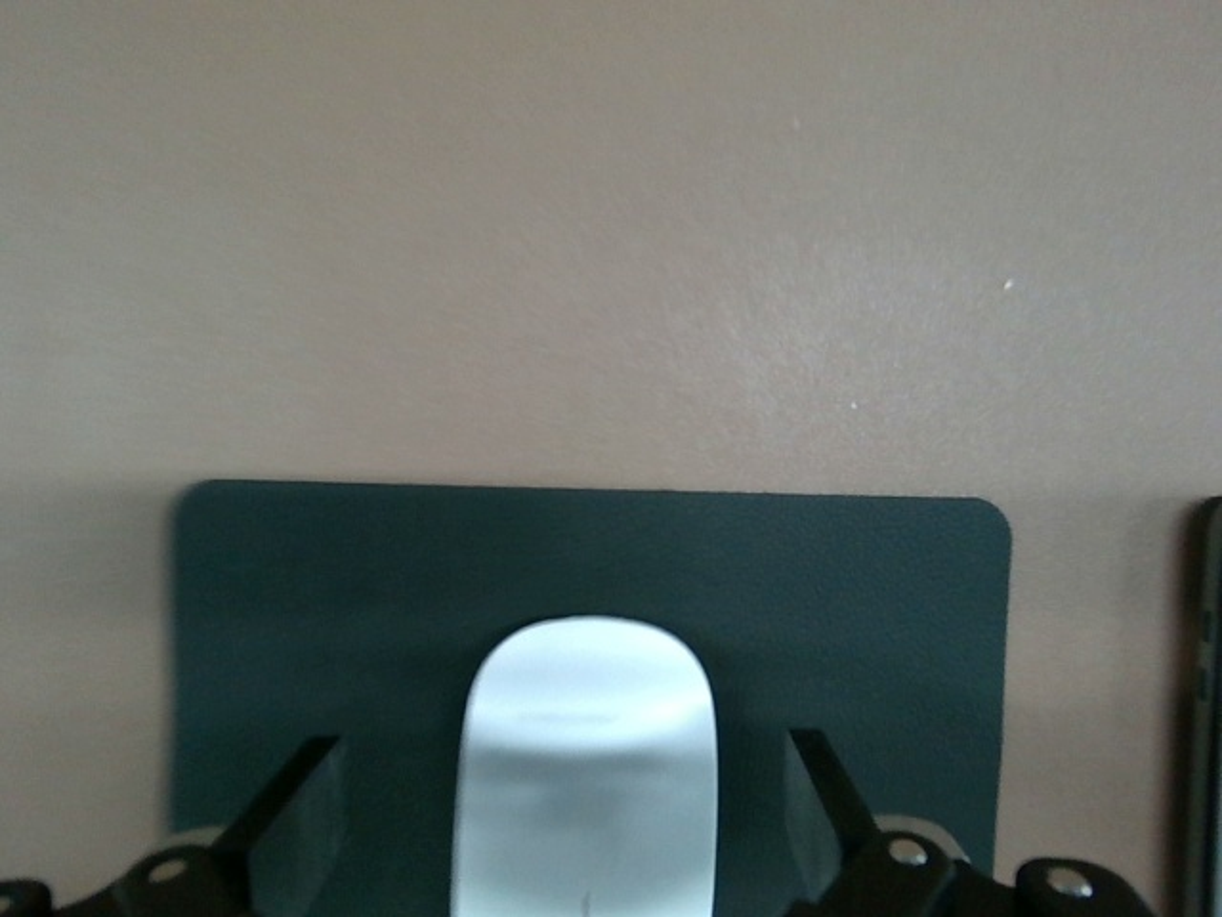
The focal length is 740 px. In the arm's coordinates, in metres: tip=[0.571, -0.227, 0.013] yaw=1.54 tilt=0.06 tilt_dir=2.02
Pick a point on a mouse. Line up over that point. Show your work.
Mouse: pixel (583, 765)
Where the gripper would land: (570, 737)
Error right in the picture ≈ 0.003 m
Error up in the picture ≈ -0.006 m
Picture right, in the arm's axes = (cos(yaw), sin(yaw)) = (cos(1.54), sin(1.54)) = (0.031, 1.000)
Picture up, in the arm's axes = (-sin(yaw), cos(yaw)) = (-1.000, 0.031)
Move = error right × picture right + error up × picture up = 0.003 × (0.031, 1.000) + (-0.006) × (-1.000, 0.031) = (0.006, 0.003) m
Goal = tip + move = (0.571, -0.227) + (0.006, 0.003) = (0.577, -0.224) m
Distance to move = √(0.006² + 0.003²) = 0.007 m
Already lined up (within 0.02 m)? 0.007 < 0.02, so yes
